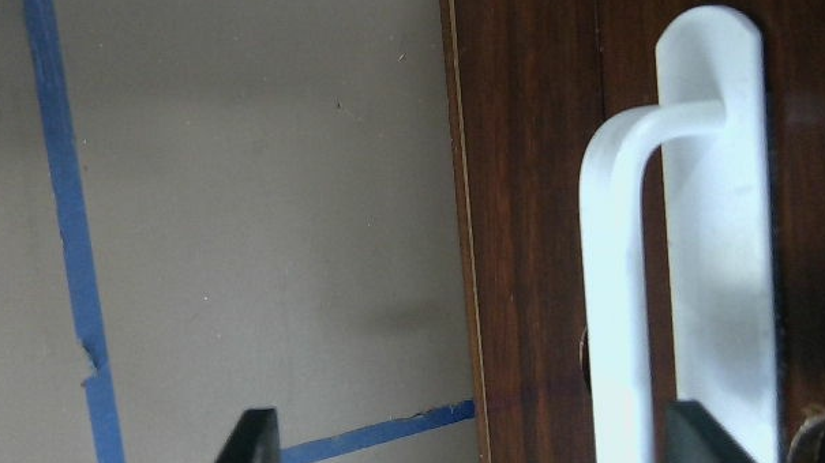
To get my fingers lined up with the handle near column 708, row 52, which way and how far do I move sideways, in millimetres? Right by 52 mm.
